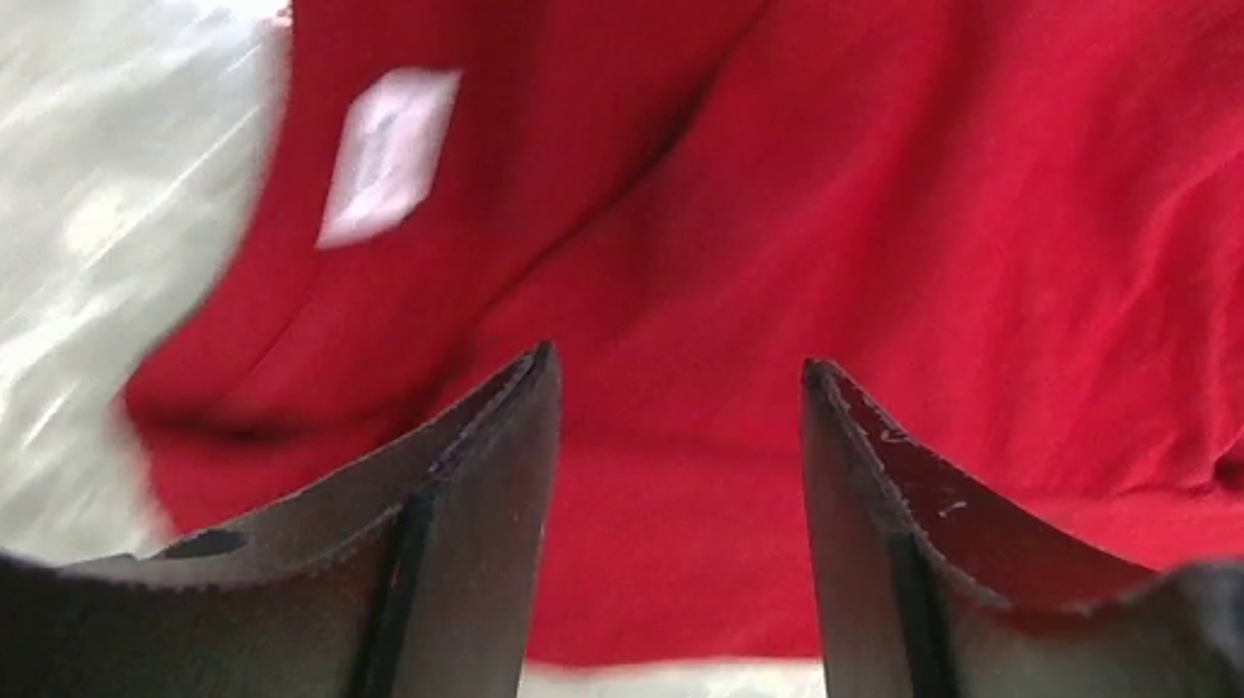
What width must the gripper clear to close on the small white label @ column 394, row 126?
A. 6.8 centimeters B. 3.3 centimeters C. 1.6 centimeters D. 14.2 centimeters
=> C. 1.6 centimeters
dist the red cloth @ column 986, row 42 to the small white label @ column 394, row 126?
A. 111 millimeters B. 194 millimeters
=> A. 111 millimeters
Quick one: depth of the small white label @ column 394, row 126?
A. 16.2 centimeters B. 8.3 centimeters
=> A. 16.2 centimeters
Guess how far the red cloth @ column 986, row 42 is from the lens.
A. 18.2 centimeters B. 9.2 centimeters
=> A. 18.2 centimeters
